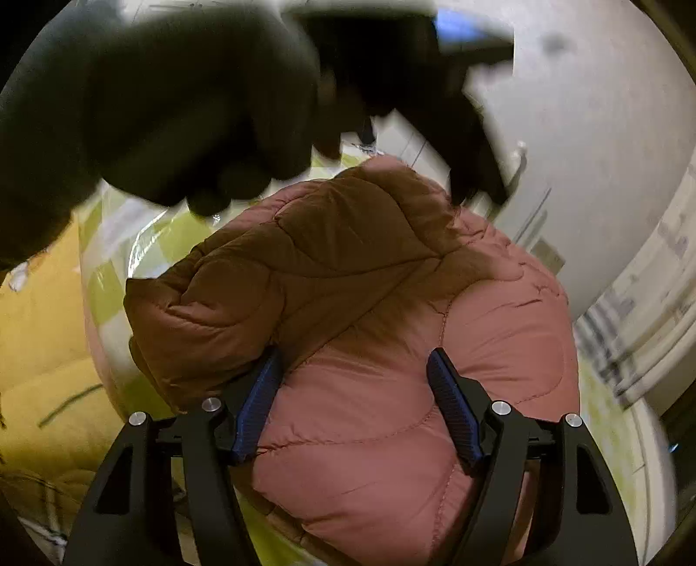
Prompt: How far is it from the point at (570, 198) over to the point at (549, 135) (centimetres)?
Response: 30.9

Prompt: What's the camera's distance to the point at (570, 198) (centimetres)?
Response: 86.4

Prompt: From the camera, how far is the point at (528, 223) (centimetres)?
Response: 102.8

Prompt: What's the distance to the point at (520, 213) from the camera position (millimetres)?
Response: 1038

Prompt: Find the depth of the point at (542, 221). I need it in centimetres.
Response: 98.4

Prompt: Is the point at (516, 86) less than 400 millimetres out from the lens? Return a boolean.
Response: false

